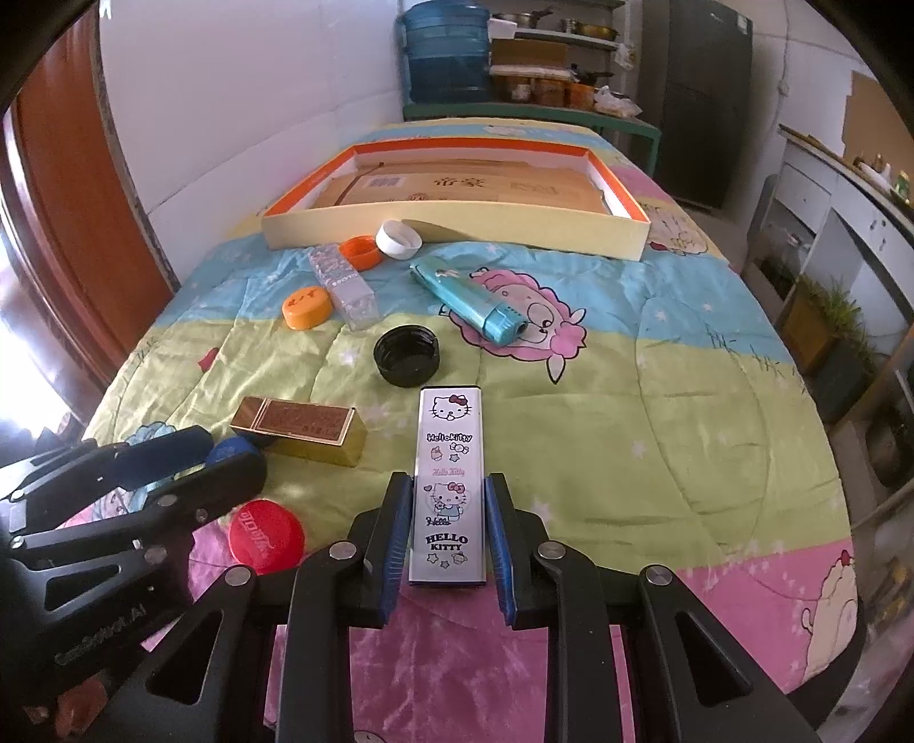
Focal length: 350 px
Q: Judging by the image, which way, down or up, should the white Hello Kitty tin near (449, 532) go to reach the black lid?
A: up
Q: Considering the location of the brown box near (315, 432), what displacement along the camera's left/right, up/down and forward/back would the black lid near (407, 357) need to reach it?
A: 0.032 m to the left, 0.032 m down and 0.035 m back
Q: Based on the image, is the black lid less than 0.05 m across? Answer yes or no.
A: yes
